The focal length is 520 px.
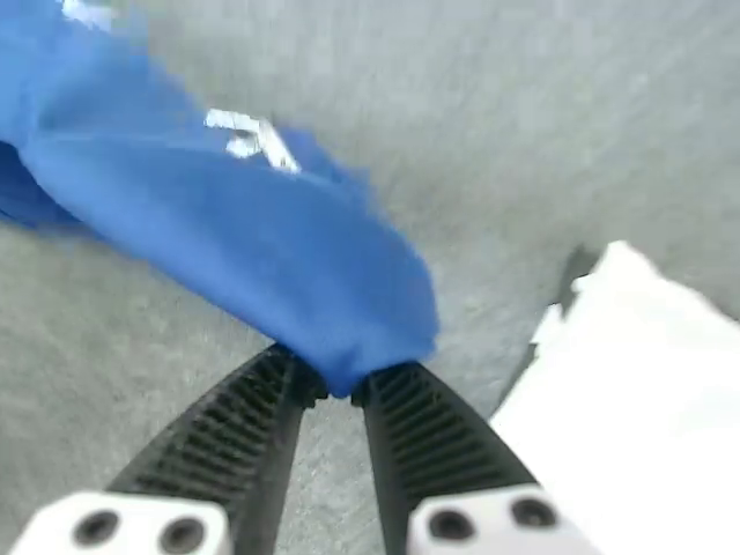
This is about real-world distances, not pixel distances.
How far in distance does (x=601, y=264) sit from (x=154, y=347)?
0.716 feet

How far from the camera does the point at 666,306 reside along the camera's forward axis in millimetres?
245

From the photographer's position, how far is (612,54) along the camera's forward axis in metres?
0.26

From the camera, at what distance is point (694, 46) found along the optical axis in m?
0.26

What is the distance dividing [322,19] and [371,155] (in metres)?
0.07

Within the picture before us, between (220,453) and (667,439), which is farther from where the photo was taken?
(667,439)

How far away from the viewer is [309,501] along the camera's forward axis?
0.895 ft

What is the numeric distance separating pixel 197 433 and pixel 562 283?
0.22m

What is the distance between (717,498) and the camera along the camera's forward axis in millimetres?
267

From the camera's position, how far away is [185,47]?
0.811 ft

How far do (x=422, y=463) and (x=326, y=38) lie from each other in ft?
0.71

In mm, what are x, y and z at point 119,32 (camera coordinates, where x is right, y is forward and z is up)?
(-113, 245, 111)

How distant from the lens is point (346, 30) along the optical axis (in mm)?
251

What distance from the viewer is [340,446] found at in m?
0.27

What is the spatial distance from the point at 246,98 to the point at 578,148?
165mm

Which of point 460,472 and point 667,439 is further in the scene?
point 667,439

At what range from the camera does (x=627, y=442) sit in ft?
0.85

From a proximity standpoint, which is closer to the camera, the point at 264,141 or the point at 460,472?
the point at 460,472

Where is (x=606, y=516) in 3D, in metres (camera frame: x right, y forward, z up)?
(0.120, 0.262, -0.121)

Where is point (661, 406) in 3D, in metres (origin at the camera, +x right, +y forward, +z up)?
(0.146, 0.258, -0.066)

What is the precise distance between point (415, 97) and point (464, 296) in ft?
0.33
